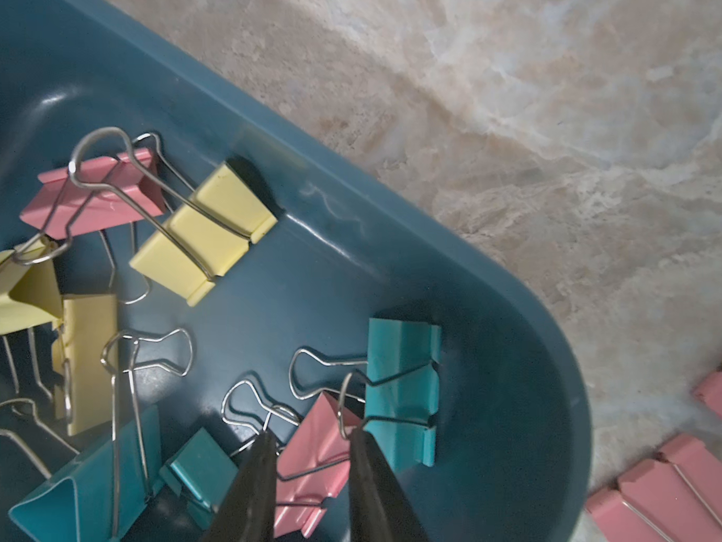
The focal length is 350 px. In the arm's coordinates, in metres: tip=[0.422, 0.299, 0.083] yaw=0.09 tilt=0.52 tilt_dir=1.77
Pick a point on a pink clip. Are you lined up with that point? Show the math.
Pink clip: at (303, 514)
Where the gripper would land: (323, 379)
Error right in the image ≈ -0.007 m
Error up in the image ≈ -0.048 m
Image right, in the arm's axes = (cos(yaw), sin(yaw)) = (cos(0.09), sin(0.09)) = (0.996, 0.090)
Image up, in the arm's axes = (-sin(yaw), cos(yaw)) = (-0.090, 0.996)
Move = error right × image right + error up × image up = -0.007 × (0.996, 0.090) + (-0.048) × (-0.090, 0.996) = (-0.003, -0.048) m
Goal = tip + move = (0.422, 0.299) + (-0.003, -0.048) = (0.419, 0.251) m
Distance to move = √((-0.003)² + (-0.048)²) = 0.048 m
Lined up (within 0.02 m)? 0.048 ≥ 0.02, so no
